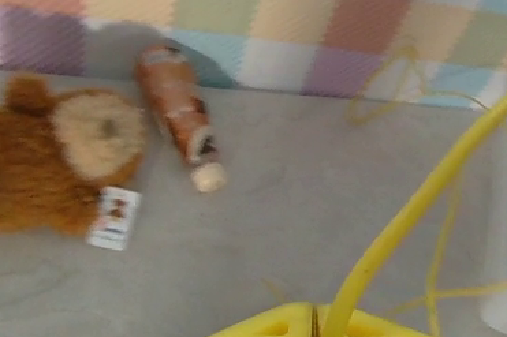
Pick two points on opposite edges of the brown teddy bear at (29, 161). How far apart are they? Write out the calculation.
True size ≈ 13.1 cm
Edges: (26, 228), (35, 77)
Size in pixels = √((35 - 26)² + (228 - 77)²) = 151 px
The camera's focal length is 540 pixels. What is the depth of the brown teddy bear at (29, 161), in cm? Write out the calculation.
Distance = focal length · true size / size in pixels = 540 · 13.1 / 151 = 46.8 cm
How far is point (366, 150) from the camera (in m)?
0.673
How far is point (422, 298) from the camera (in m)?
0.558
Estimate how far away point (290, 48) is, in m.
0.643
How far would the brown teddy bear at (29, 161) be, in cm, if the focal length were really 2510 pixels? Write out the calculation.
Distance = focal length · true size / size in pixels = 2510 · 13.1 / 151 = 217.8 cm
